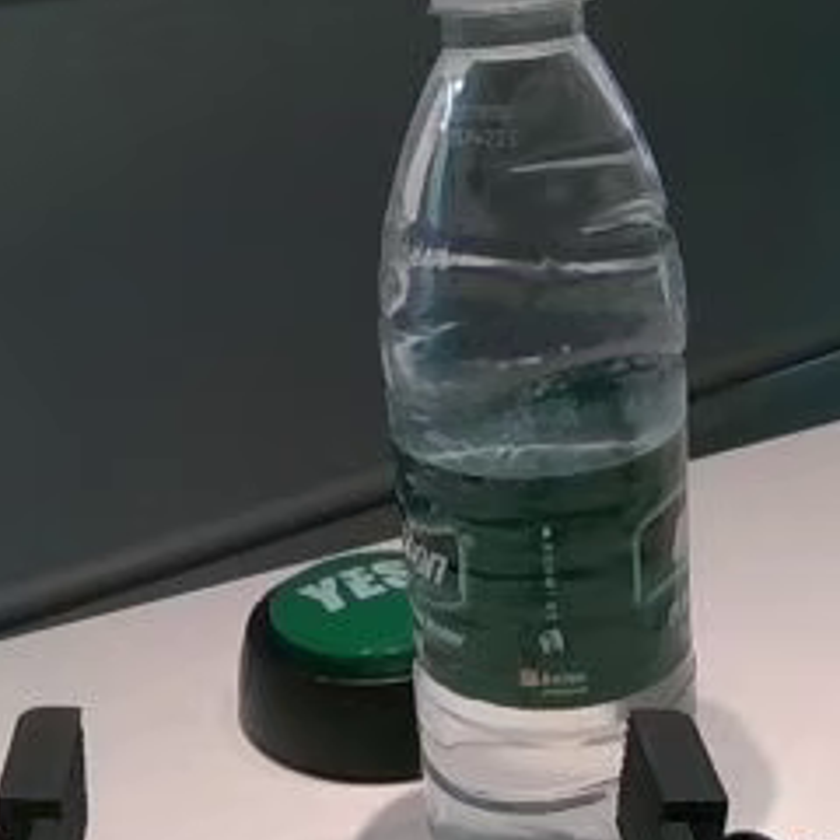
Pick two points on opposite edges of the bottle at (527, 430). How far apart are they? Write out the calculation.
Physical span ≈ 5.8 cm
Edge pixels: (393, 437), (684, 424)
Span in the image = √((684 − 393)² + (437 − 424)²) = 291 px
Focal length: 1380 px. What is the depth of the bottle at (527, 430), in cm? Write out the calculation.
Depth = focal length × physical span / span in the image = 1380 × 5.8 / 291 = 27.5 cm
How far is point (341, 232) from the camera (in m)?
1.008
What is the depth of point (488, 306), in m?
0.261
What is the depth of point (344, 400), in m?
1.045
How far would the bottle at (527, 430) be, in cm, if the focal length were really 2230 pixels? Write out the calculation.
Depth = focal length × physical span / span in the image = 2230 × 5.8 / 291 = 44.4 cm
